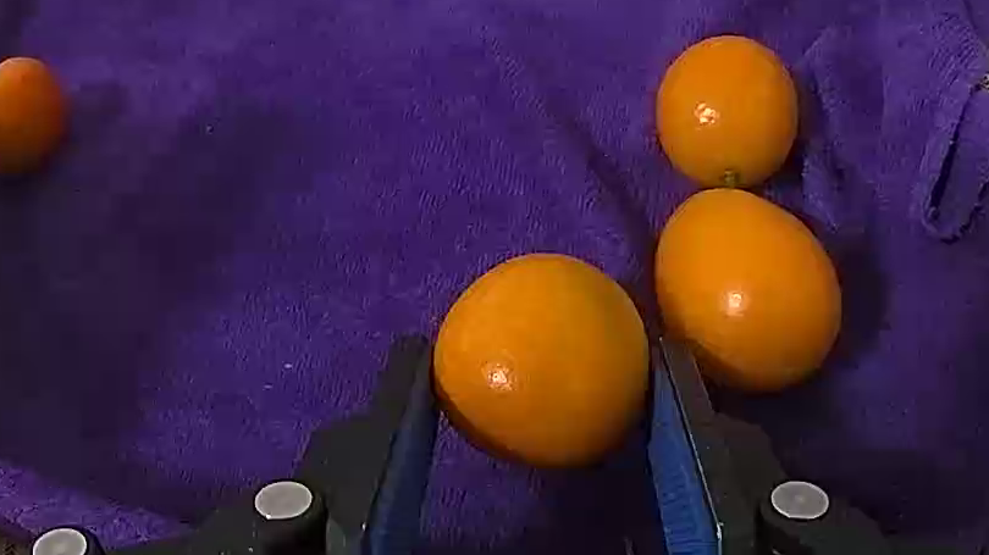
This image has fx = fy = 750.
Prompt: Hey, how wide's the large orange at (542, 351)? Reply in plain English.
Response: Just about 3.2 centimeters.

